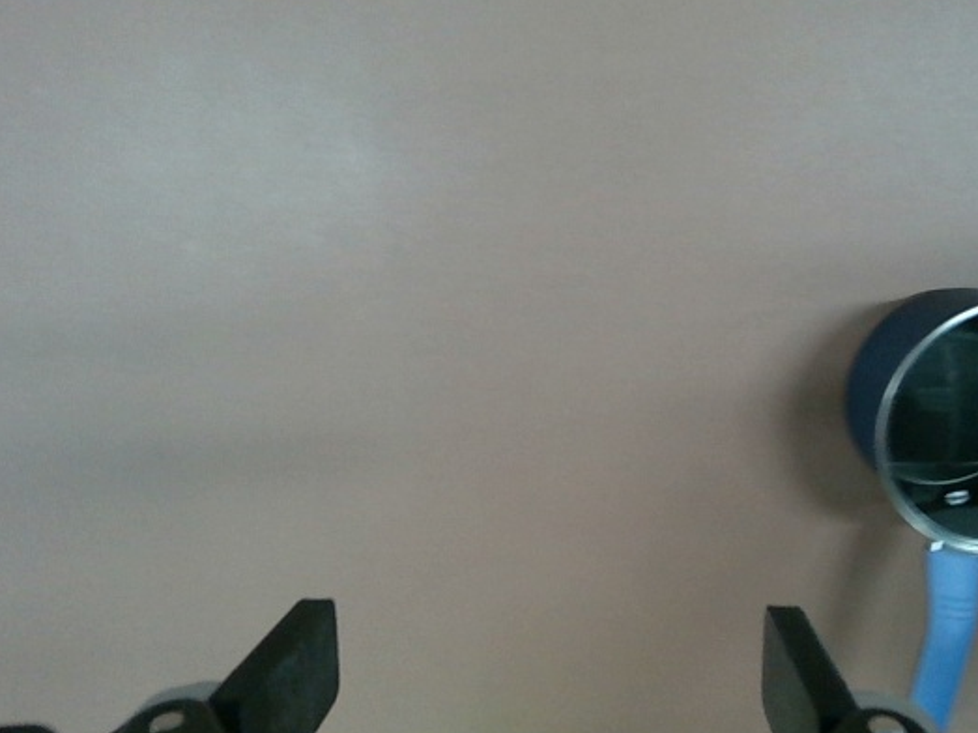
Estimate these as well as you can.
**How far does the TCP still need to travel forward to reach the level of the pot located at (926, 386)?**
351 mm

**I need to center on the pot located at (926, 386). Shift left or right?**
right

